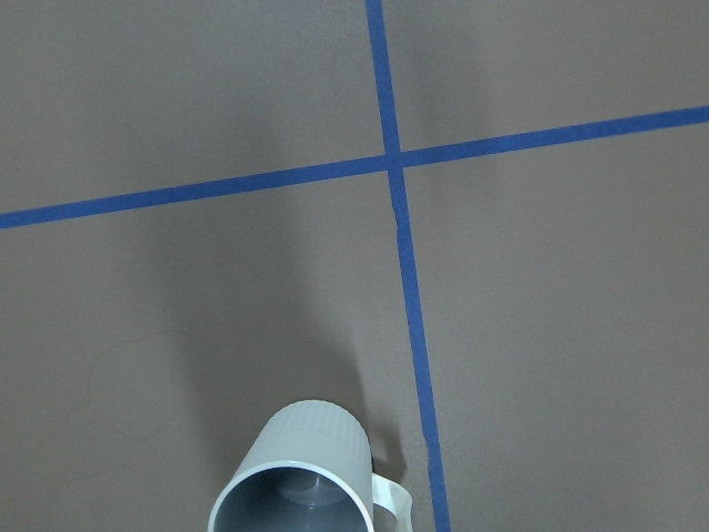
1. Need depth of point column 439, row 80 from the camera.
12.8 in
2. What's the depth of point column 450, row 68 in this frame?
12.7 in
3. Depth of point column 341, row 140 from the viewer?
13.0 in
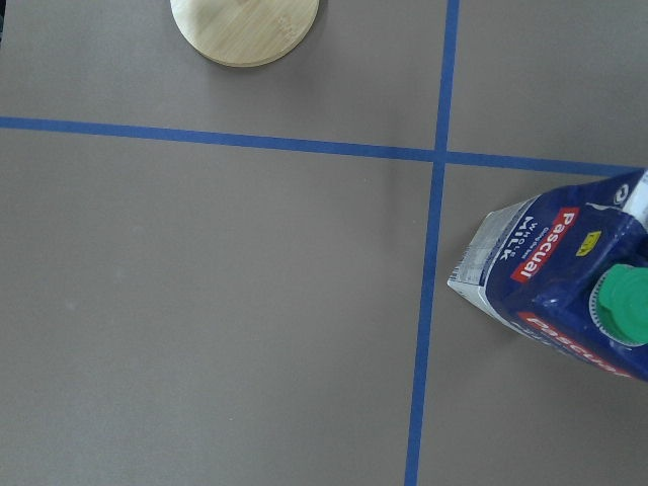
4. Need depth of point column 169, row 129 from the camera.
15.9 in
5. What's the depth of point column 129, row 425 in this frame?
15.7 in
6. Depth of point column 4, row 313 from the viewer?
16.1 in
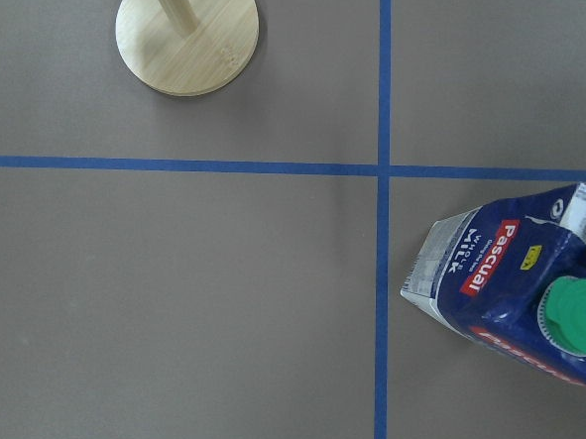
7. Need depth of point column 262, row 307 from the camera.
15.2 in
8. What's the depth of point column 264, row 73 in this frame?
16.0 in
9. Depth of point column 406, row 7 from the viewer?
16.1 in
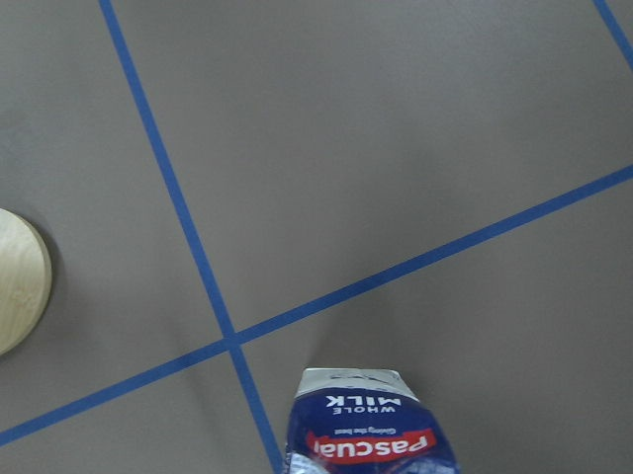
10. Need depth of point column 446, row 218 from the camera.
14.7 in
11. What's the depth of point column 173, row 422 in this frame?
14.0 in
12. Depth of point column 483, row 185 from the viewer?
14.8 in
